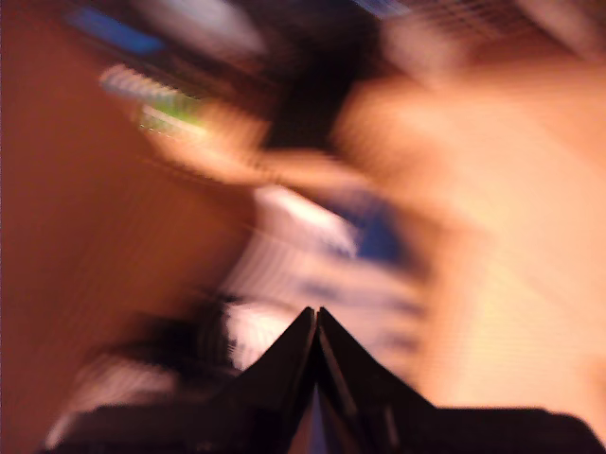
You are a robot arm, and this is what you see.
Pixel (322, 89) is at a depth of 54.7 centimetres.
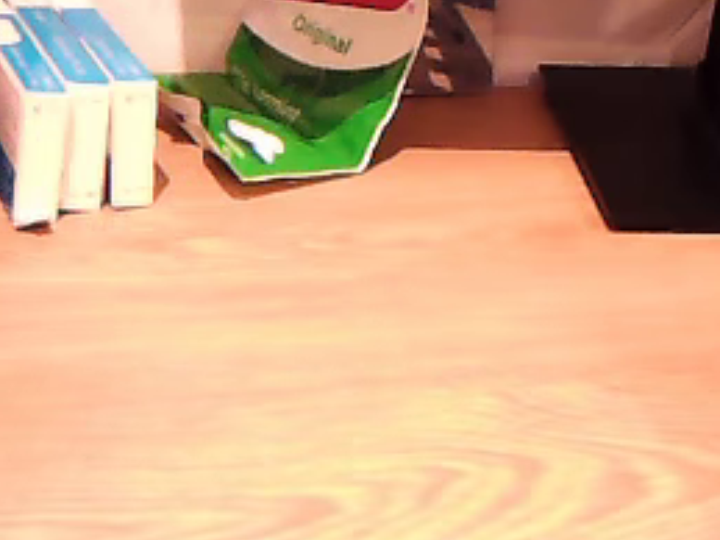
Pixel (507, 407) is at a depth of 39.5 centimetres.
